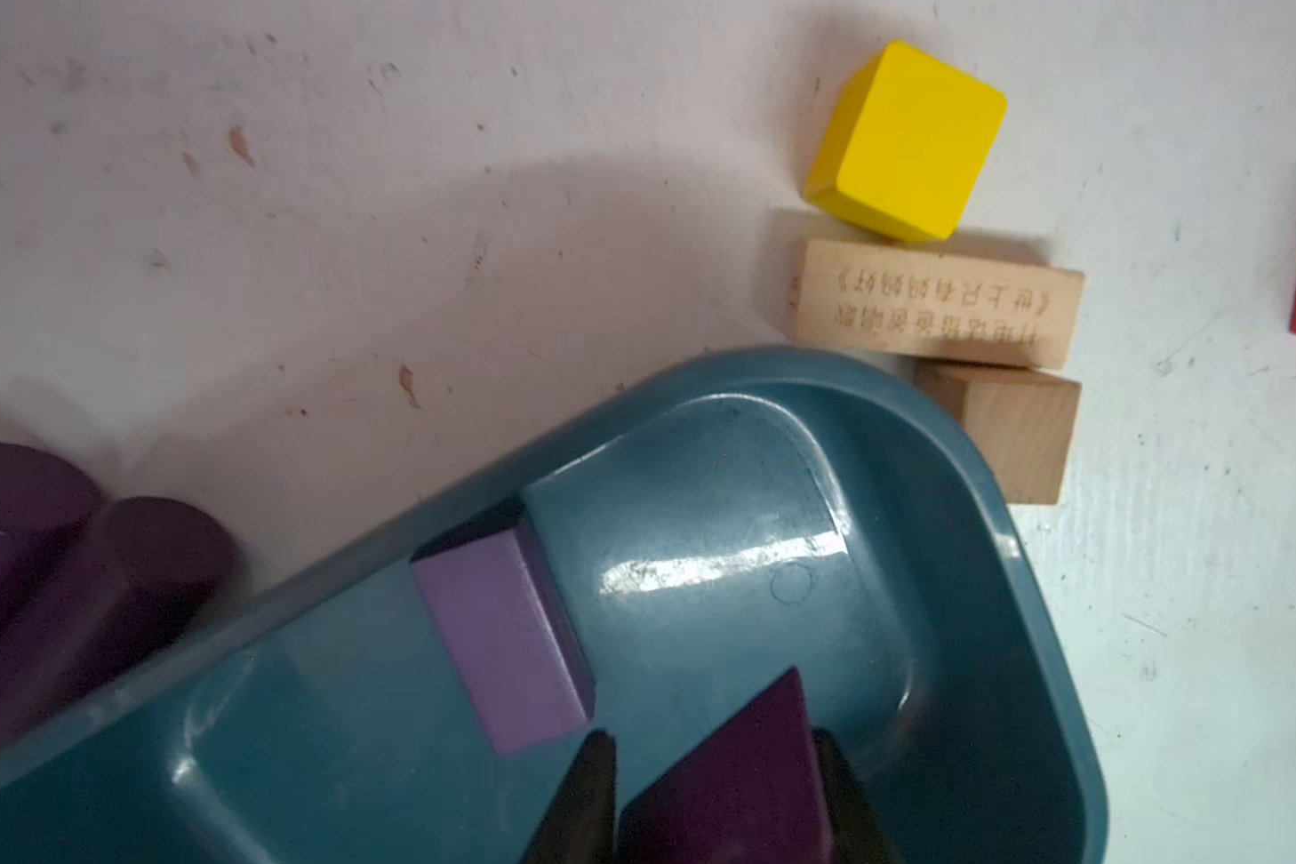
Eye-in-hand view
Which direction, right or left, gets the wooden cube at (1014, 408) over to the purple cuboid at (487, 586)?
left
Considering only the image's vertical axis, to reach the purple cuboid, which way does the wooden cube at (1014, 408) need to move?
down
